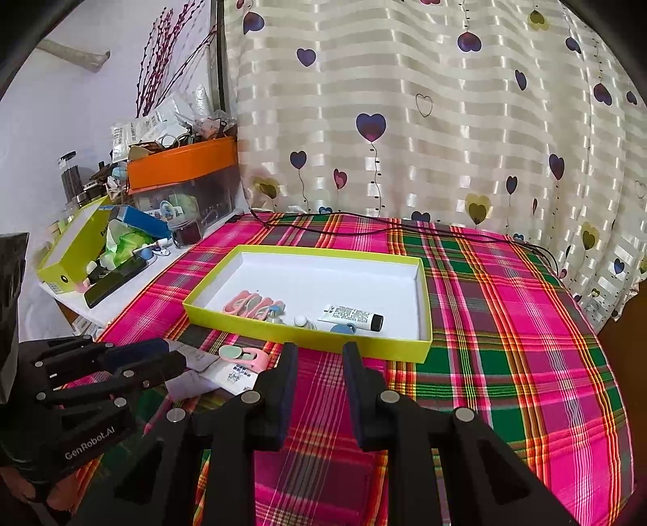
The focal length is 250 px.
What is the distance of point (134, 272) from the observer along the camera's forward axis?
0.405 meters

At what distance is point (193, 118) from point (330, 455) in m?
0.695

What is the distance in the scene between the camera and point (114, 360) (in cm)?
12.0

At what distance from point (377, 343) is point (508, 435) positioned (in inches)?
6.36

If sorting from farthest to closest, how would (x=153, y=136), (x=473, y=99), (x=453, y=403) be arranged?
(x=153, y=136)
(x=473, y=99)
(x=453, y=403)

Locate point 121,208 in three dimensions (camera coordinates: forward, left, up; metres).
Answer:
(0.399, 0.441, 0.167)

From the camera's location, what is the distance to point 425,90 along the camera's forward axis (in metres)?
0.361

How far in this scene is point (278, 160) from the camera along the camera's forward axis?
0.525 meters

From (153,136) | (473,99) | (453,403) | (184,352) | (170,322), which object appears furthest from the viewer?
(153,136)

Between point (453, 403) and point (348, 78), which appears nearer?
point (453, 403)

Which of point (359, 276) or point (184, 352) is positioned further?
point (359, 276)

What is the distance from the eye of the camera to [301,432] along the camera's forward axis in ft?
0.585

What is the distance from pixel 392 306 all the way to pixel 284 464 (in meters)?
0.217

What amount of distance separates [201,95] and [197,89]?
26 mm

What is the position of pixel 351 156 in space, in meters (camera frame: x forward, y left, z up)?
(0.508, -0.068, 0.289)

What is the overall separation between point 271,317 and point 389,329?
131 millimetres

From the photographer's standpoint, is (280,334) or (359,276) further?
(359,276)

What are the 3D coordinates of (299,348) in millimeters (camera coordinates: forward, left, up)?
(256, 23, -68)

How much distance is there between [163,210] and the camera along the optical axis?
1.723 ft

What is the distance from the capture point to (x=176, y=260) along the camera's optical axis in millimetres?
433

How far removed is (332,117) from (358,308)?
43.5 cm

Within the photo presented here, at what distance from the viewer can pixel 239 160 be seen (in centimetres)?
52.0

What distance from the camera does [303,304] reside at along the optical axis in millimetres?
309
